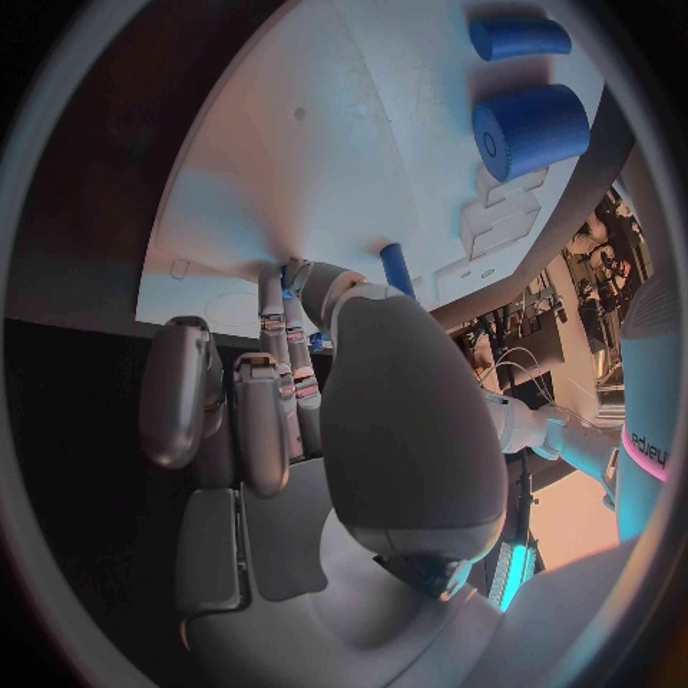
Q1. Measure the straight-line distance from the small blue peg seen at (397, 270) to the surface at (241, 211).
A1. Straight line: 9.9 centimetres.

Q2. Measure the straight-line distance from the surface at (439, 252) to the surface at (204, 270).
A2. Straight line: 20.1 centimetres.

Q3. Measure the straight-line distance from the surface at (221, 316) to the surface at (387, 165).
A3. Straight line: 16.0 centimetres.

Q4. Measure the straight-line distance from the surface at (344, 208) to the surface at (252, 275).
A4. Straight line: 7.4 centimetres.

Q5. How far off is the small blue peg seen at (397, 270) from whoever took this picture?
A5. Somewhere near 12.2 centimetres.

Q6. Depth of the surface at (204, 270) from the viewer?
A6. 10.4 centimetres.

